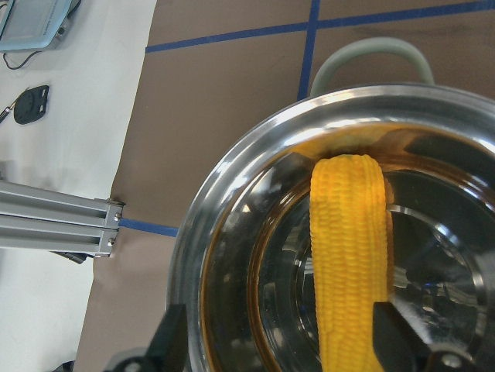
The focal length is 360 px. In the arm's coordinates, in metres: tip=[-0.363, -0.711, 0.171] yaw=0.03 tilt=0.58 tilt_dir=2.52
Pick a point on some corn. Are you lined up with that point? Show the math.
Corn: pixel (348, 213)
Where the gripper would land: (318, 304)
Gap right in the picture ≈ 0.023 m
Gap up in the picture ≈ 0.052 m
Picture right, in the arm's axes = (cos(yaw), sin(yaw)) = (cos(0.03), sin(0.03)) = (1.000, 0.030)
Picture up, in the arm's axes = (-sin(yaw), cos(yaw)) = (-0.030, 1.000)
Move = gap right × picture right + gap up × picture up = 0.023 × (1.000, 0.030) + 0.052 × (-0.030, 1.000) = (0.021, 0.053) m
New position = tip + move = (-0.363, -0.711) + (0.021, 0.053) = (-0.342, -0.658) m
Length of the move = √(0.021² + 0.053²) = 0.057 m
Lined up (within 0.02 m)? 0.057 ≥ 0.02, so no
